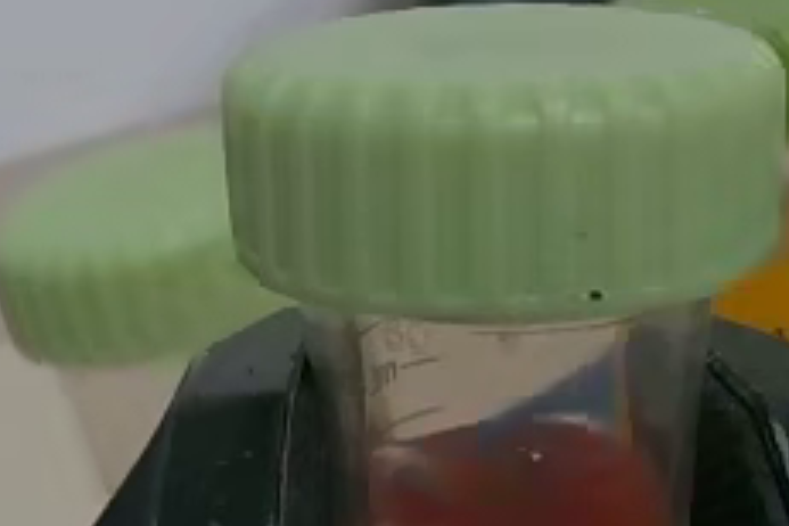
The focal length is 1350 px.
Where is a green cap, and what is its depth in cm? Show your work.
Location: (462, 162)
Edges: (230, 162), (780, 162)
Apparent size = 780 - 230 = 550 px
True size: about 3.0 cm
Depth = focal length * true size / apparent size = 1350 * 3.0 / 550 = 7.4 cm
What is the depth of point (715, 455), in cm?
8.0
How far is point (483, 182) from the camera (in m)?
0.068
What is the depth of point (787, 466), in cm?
7.3
